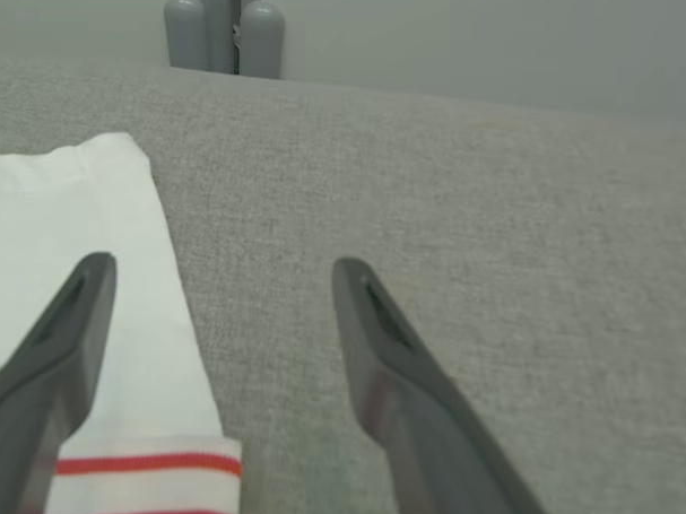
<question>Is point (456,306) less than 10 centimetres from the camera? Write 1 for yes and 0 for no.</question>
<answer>0</answer>
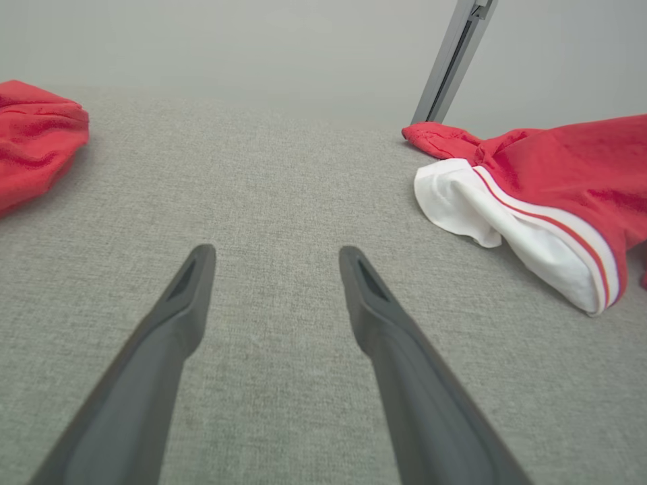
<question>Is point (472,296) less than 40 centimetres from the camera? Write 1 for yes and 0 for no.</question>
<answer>1</answer>
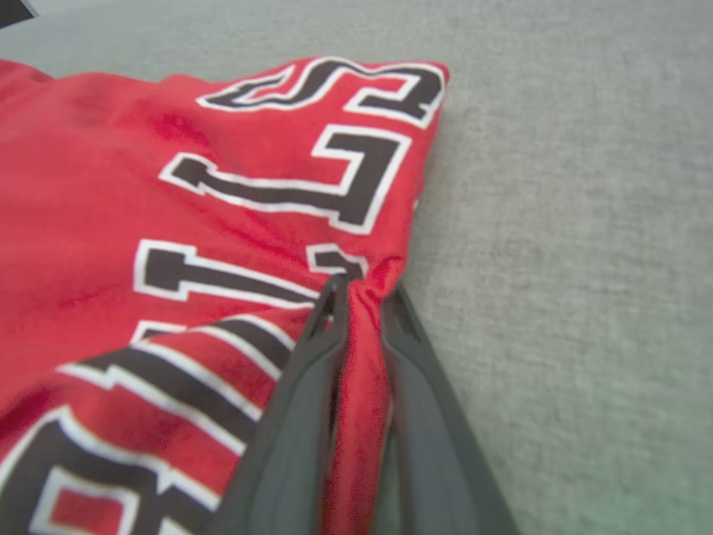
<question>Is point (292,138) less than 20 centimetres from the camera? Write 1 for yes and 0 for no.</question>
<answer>1</answer>
